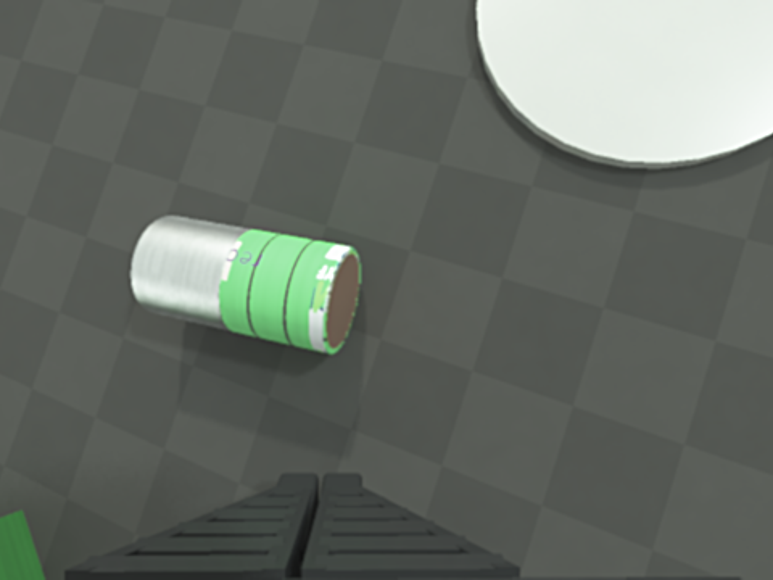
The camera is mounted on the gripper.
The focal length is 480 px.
distance, fingertips to the battery (millimeters) ... 51
distance, fingertips to the point at 198,356 (millimeters) ... 53
lateral correction for the point at 76,45 ... left
